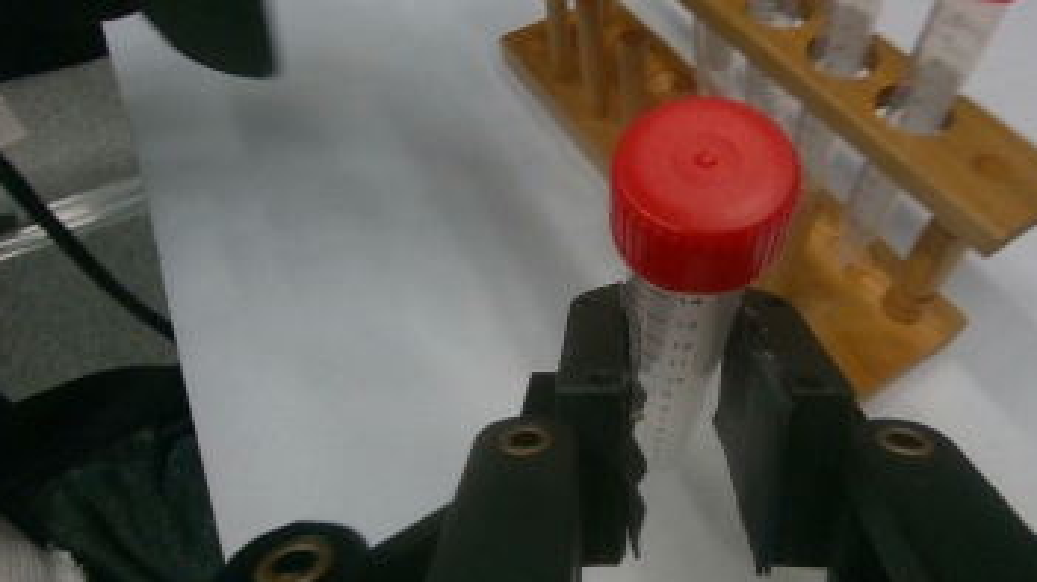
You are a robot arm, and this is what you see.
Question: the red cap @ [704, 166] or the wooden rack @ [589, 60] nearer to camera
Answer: red cap

